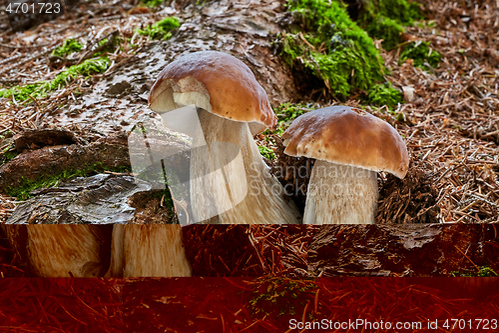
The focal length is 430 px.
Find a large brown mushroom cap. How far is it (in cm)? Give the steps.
Location: (216, 86)
Opposite edges: (162, 71), (269, 104)
Apparent size = sqrt((269 - 162)^2 + (104 - 71)^2) = 112 px
Actual size: about 8.5 cm
Depth = focal length * actual size / apparent size = 430 * 8.5 / 112 = 32.6 cm
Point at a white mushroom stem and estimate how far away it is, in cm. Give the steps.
Location: (235, 177)
Opposite edges: (199, 113), (266, 223)
Apparent size = sqrt((266 - 199)^2 + (223 - 113)^2) = 129 px
Actual size: about 10.7 cm
Depth = focal length * actual size / apparent size = 430 * 10.7 / 129 = 35.7 cm
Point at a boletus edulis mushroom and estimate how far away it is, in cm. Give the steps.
Location: (221, 127)
Opposite edges: (193, 53), (256, 223)
Apparent size = sqrt((256 - 193)^2 + (223 - 53)^2) = 181 px
Actual size: about 14.4 cm
Depth = focal length * actual size / apparent size = 430 * 14.4 / 181 = 34.2 cm
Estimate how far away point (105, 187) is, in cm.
30.8
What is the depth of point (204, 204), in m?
0.33
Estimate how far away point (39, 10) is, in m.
0.36
